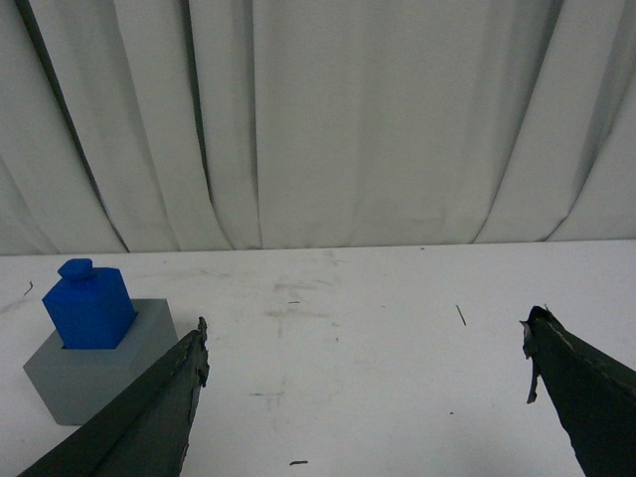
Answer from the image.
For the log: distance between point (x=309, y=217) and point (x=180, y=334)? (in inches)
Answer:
~9.7 inches
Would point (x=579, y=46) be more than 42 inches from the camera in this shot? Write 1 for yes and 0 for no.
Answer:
0
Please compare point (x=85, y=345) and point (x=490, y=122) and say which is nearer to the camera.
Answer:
Closer: point (x=85, y=345)
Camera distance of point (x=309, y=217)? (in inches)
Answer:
23.5 inches.
